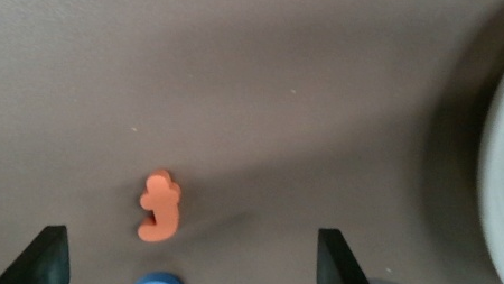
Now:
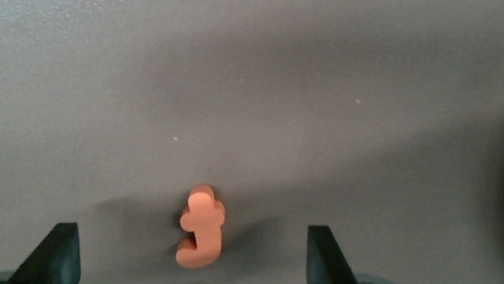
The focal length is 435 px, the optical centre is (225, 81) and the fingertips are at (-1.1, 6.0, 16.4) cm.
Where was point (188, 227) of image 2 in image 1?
[147, 206]
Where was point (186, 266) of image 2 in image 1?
[147, 240]
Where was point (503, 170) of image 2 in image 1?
[423, 150]
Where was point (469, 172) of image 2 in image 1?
[395, 152]
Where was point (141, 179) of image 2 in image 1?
[105, 165]
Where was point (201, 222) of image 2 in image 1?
[158, 202]
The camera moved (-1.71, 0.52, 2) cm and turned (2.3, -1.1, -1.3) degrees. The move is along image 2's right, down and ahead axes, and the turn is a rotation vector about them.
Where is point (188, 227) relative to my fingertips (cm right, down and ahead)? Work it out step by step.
Same point in image 1: (147, 206)
Lens distortion: small
With the camera's turn undone = (147, 206) rotated by (-2.3, 1.1, 1.3) degrees = (152, 223)
Parallax in x = 152 - 188 = -36 px
Pixels from centre = 152 - 225 = -73 px
Depth = (focal length · move right - pixels from centre · move ahead) / parallax = (435 · (-1.71) - (-73) · 2) / (-36) = (-743.85 - (-146)) / (-36) = -597.85 / (-36) = 16.6 cm
Right of the camera = (x - centre x) · depth / focal length = (188 - 225) · 16.6 / 435 = -1.4 cm
Down from the camera = (y - centre y) · depth / focal length = (227 - 81) · 16.6 / 435 = 5.6 cm
From the fingertips = (right, down, depth) - fingertips = (-1.4, 5.6, 16.6) - (-1.1, 6.0, 16.4) = (-0.3, -0.4, 0.2) cm
Between the fingers? yes
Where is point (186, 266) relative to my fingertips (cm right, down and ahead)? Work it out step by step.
Same point in image 1: (147, 240)
Lens distortion: small
With the camera's turn undone = (147, 240) rotated by (-2.3, 1.1, 1.3) degrees = (151, 258)
Parallax in x = 151 - 186 = -35 px
Pixels from centre = 151 - 225 = -74 px
Depth = (focal length · move right - pixels from centre · move ahead) / parallax = (435 · (-1.71) - (-74) · 2) / (-35) = (-743.85 - (-148)) / (-35) = -595.85 / (-35) = 17.0 cm
Right of the camera = (x - centre x) · depth / focal length = (186 - 225) · 17.0 / 435 = -1.5 cm
Down from the camera = (y - centre y) · depth / focal length = (266 - 81) · 17.0 / 435 = 7.2 cm
From the fingertips = (right, down, depth) - fingertips = (-1.5, 7.2, 17.0) - (-1.1, 6.0, 16.4) = (-0.4, 1.2, 0.6) cm
Between the fingers? maybe
